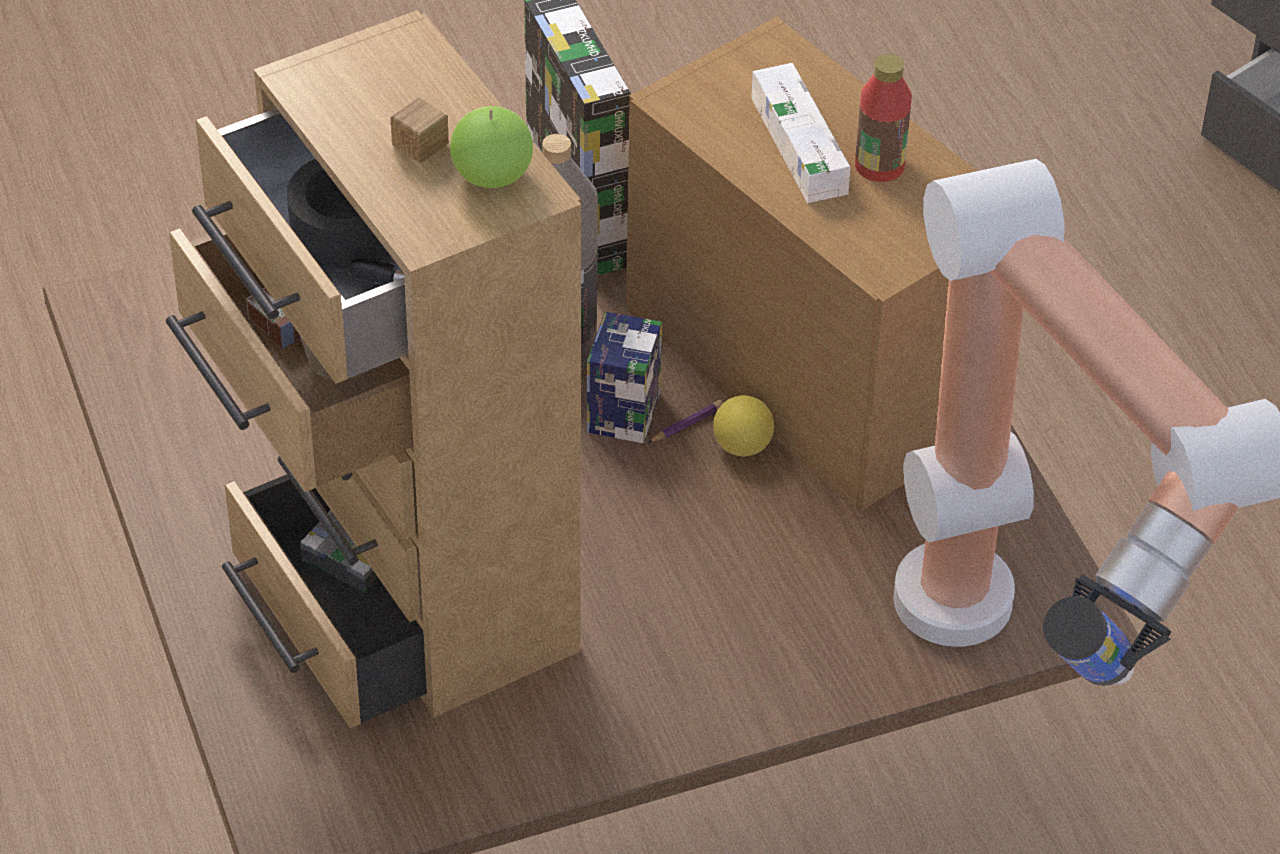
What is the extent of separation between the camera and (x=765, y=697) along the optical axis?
3.35 m

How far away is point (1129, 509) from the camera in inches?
180.67

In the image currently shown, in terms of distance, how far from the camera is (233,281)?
3.16 metres

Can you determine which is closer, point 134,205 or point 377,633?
point 377,633

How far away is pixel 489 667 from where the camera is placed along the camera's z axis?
3315 mm

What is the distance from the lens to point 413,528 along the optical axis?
313.0 centimetres

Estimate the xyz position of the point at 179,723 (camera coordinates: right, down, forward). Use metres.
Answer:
(-0.611, 0.394, 4.306)

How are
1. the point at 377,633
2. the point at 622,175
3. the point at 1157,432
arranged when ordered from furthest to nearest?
the point at 622,175 → the point at 377,633 → the point at 1157,432

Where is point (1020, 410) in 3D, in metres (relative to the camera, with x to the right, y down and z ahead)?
(0.553, -0.024, 4.717)

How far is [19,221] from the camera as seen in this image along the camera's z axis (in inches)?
195.12

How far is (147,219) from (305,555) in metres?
1.65

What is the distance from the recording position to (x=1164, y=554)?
3.01 m

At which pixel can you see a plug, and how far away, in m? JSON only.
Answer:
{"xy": [375, 271], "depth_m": 3.001}

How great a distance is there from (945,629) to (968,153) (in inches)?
72.70

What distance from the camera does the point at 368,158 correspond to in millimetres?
2953

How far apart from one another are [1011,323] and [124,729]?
1.66m

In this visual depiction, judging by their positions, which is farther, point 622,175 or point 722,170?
point 622,175

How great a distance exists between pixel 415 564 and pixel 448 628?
0.10 meters
